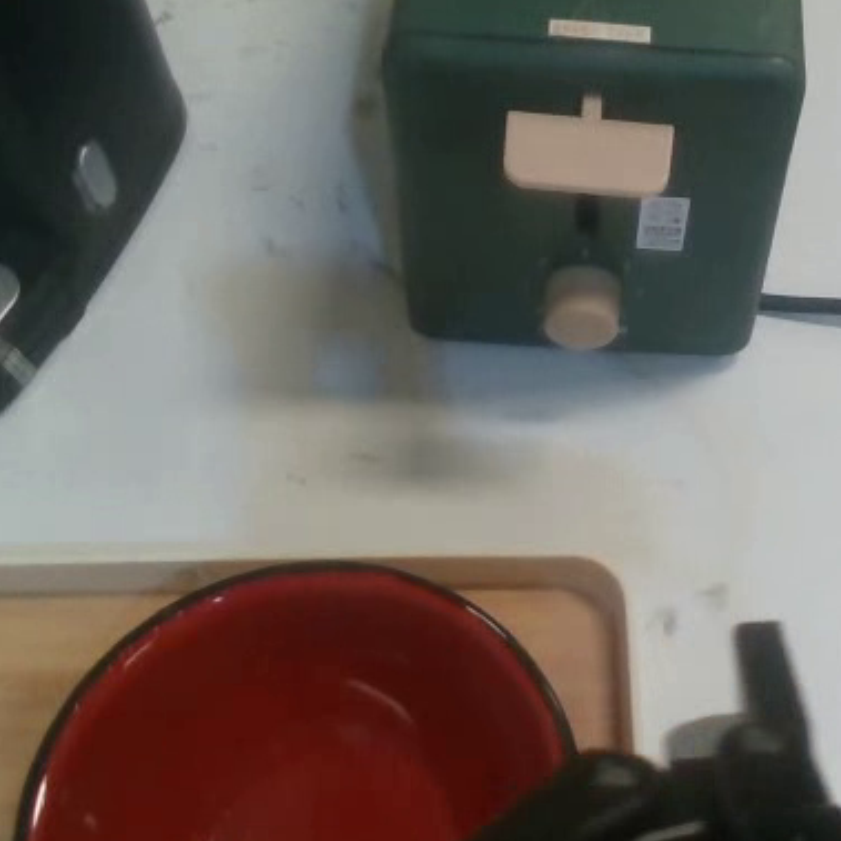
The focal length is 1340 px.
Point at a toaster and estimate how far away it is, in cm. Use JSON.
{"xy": [595, 94], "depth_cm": 40.4}
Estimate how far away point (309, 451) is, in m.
0.50
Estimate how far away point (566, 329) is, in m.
0.48
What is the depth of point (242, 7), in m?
0.61
